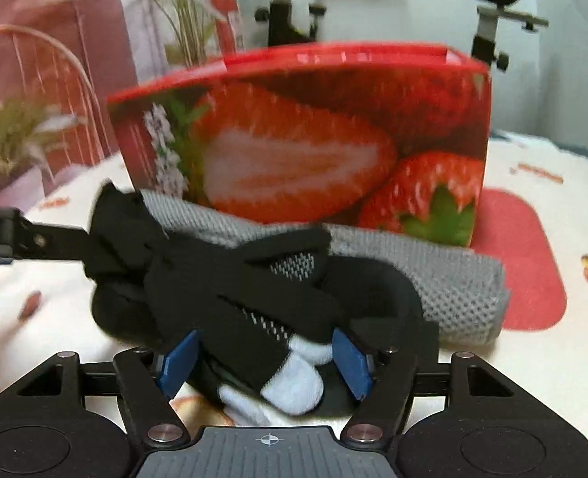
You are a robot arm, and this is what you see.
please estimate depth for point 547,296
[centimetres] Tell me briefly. I'd say 17 cm.
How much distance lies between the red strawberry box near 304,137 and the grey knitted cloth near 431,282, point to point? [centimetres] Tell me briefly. Looks like 12 cm.
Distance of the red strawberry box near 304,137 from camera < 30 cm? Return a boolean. true
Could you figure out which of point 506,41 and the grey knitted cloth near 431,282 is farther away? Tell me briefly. Point 506,41 is the more distant one.
